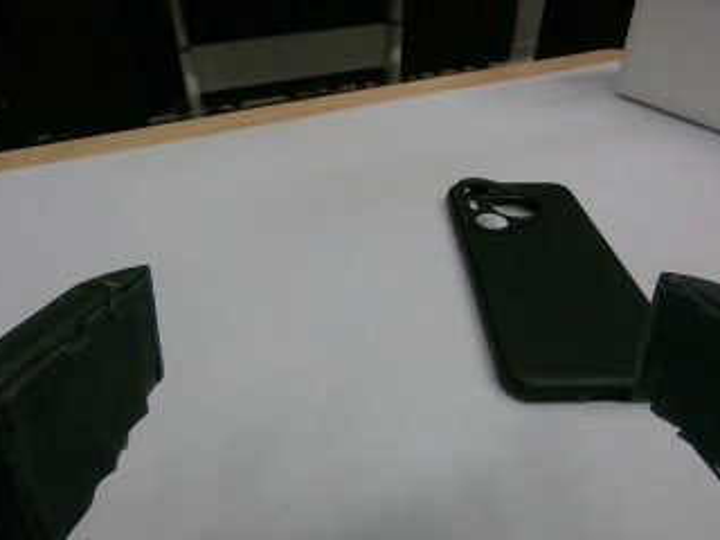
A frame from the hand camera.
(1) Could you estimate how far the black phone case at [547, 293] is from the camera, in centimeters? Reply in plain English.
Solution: The distance between the lens and the black phone case at [547, 293] is 22.5 cm.
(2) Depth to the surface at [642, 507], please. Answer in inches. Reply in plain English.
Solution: Along the camera's viewing axis, the surface at [642, 507] is 6.2 in out.
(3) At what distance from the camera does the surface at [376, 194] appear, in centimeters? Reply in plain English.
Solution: Measured from the camera, the surface at [376, 194] is 32.0 cm away.
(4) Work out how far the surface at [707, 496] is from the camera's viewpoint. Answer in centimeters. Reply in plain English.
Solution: The camera sees the surface at [707, 496] at a depth of 16.1 cm.
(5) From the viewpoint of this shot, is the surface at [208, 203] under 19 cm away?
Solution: Nope.
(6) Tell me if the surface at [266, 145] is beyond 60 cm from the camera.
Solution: Nope.
